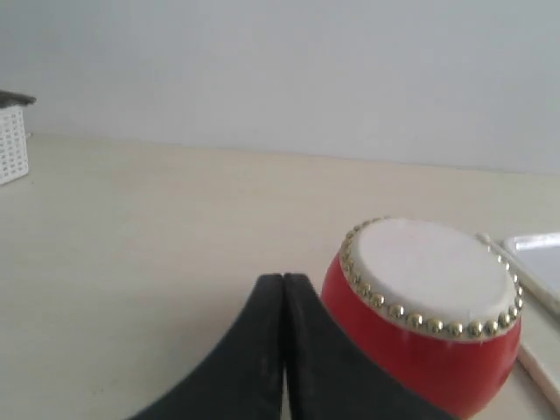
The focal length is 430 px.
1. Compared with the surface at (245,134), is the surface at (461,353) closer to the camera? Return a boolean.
true
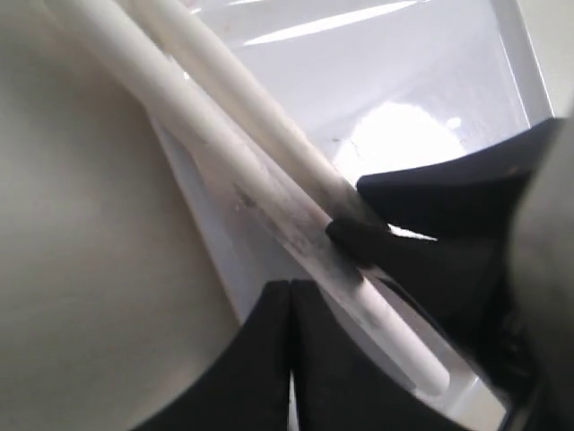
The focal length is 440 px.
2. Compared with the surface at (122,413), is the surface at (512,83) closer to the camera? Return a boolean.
false
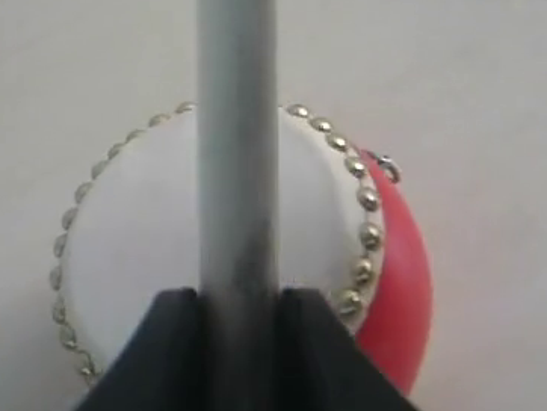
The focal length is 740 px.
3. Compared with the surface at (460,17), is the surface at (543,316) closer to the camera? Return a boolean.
true
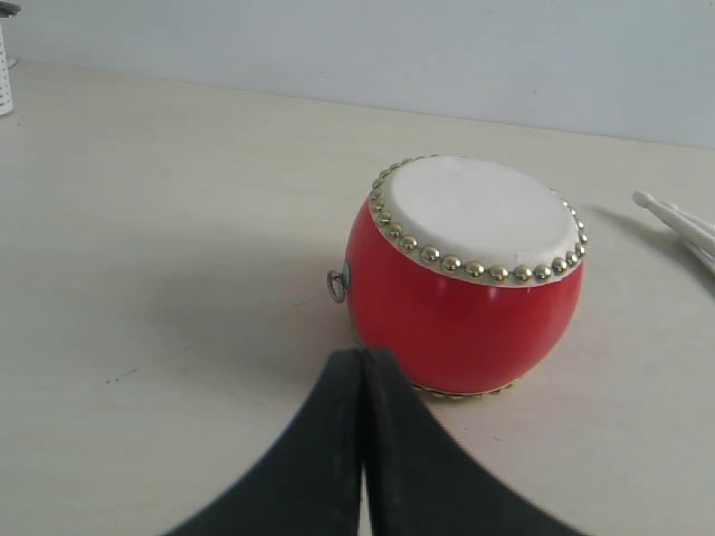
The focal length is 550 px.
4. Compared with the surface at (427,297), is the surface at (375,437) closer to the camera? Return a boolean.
true
